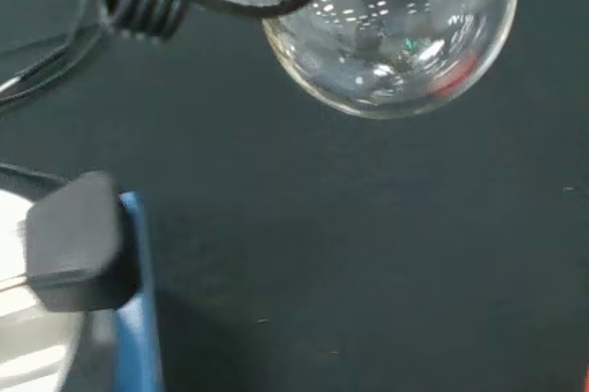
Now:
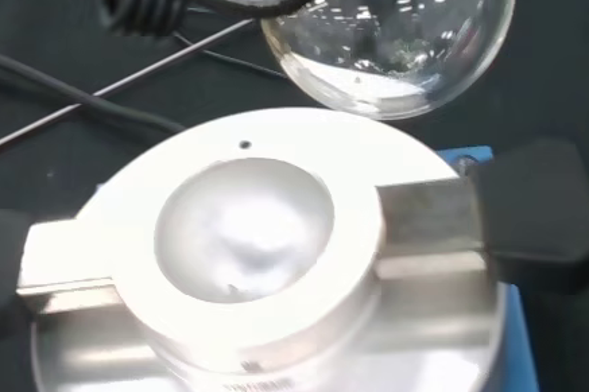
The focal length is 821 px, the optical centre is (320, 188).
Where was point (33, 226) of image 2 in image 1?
out of view
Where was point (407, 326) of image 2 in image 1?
out of view
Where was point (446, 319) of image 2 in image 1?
[23, 357]
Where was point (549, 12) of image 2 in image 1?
[239, 64]
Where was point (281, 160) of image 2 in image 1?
out of view
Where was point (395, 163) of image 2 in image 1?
out of view
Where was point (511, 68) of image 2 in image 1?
[204, 119]
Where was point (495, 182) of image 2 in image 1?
[43, 221]
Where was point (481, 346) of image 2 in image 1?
[51, 375]
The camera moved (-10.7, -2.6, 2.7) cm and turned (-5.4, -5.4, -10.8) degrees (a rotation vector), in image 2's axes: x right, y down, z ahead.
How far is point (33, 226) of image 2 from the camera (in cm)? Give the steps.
Match in image 1: out of view, so can't triangulate
Depth ≈ 24.7 cm
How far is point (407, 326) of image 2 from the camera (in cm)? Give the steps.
Match in image 1: out of view, so can't triangulate
Depth ≈ 23.4 cm
